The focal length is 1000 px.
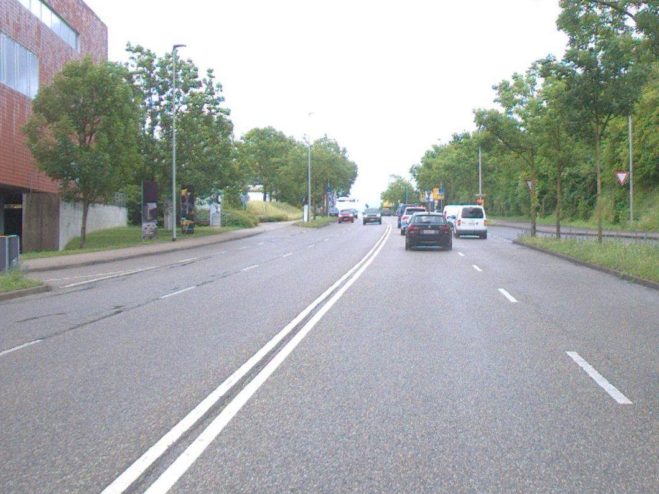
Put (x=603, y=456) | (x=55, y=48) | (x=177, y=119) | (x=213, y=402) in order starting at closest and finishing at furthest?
(x=603, y=456) < (x=213, y=402) < (x=177, y=119) < (x=55, y=48)

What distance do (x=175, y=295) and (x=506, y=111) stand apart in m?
30.4

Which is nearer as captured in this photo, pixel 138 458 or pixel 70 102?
pixel 138 458

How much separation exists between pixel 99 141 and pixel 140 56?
38.9 ft

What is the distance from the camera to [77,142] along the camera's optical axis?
161ft

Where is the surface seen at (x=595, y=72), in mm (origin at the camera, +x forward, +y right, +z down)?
(30235, 8215, -5130)

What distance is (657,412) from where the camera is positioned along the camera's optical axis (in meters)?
7.60

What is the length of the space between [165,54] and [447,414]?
182 feet

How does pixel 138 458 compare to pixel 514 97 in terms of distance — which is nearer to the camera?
pixel 138 458

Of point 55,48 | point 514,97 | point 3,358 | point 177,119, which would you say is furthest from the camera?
point 55,48

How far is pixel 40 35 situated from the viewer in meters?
62.5

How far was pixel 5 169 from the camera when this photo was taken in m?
55.2

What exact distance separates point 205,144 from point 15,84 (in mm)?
15287

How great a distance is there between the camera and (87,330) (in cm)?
1419

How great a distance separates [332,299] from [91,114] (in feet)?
109

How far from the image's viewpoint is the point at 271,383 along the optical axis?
29.5 ft

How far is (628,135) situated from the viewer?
201 feet

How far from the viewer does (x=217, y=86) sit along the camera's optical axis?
60.2 metres

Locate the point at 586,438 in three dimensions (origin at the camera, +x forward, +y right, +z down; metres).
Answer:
(6.77, 1.75, 1.25)

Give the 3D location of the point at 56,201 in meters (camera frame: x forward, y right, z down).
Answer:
(59.87, -15.59, -2.50)

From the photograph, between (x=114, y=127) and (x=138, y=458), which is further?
(x=114, y=127)

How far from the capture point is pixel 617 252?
2648 centimetres

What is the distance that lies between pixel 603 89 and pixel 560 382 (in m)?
25.8
